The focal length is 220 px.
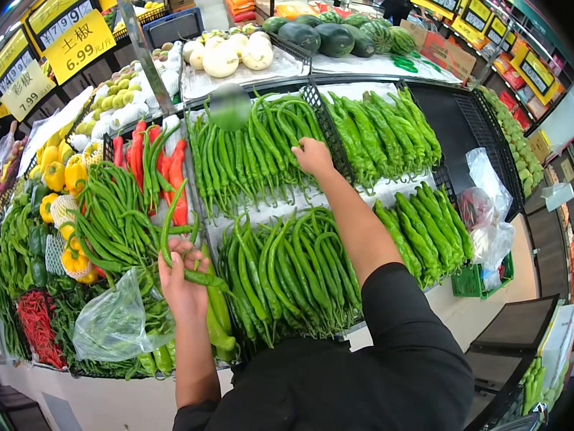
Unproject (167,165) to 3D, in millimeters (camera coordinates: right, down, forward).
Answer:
(-326, -141, 536)

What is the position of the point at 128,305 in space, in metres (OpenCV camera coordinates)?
(-0.317, 0.180, 0.333)

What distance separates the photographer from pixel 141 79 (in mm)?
625

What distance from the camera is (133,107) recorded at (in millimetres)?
569

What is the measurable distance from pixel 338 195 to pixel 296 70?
0.669 metres

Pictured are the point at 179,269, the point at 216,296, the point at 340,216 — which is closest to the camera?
the point at 179,269

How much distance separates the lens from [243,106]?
1.965 ft

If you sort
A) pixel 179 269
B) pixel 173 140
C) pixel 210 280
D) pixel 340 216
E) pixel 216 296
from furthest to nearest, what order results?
pixel 173 140 → pixel 216 296 → pixel 340 216 → pixel 210 280 → pixel 179 269

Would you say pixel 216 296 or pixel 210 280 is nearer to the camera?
pixel 210 280

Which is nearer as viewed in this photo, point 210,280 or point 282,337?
point 210,280

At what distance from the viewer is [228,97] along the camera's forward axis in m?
0.590

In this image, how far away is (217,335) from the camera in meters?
0.395

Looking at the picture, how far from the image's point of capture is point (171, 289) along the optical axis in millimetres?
291

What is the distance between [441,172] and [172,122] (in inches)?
36.44

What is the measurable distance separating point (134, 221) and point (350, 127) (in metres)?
0.636

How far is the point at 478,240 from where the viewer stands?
0.607 meters

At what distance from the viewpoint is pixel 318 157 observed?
0.473 m

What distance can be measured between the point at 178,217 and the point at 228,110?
34.0 centimetres

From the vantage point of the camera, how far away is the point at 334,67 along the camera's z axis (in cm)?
83.3

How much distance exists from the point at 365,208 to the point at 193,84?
0.839 metres

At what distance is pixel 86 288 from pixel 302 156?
28.51 inches

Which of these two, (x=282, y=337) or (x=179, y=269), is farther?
(x=282, y=337)

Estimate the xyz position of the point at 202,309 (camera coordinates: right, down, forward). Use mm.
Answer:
(-138, 156, 324)
